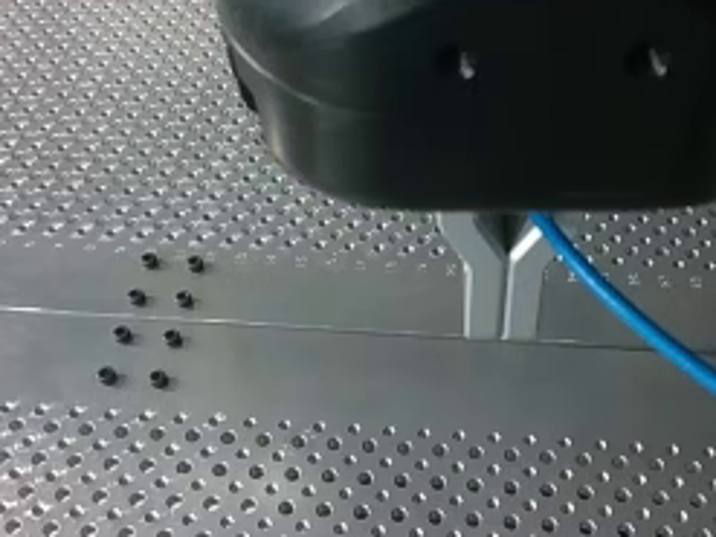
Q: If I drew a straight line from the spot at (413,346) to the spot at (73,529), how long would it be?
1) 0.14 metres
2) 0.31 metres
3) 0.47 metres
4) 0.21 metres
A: 4) 0.21 metres
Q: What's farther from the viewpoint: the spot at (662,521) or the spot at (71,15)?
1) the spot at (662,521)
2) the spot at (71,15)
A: 2) the spot at (71,15)
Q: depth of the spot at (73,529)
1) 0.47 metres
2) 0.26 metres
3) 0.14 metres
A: 1) 0.47 metres
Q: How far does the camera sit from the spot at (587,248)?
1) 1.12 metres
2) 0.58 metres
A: 2) 0.58 metres
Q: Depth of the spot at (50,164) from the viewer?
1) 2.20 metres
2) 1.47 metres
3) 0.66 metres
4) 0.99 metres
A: 3) 0.66 metres
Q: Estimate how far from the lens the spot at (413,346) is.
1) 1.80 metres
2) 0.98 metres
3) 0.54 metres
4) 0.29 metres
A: 3) 0.54 metres
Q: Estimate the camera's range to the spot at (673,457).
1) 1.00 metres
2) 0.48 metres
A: 2) 0.48 metres
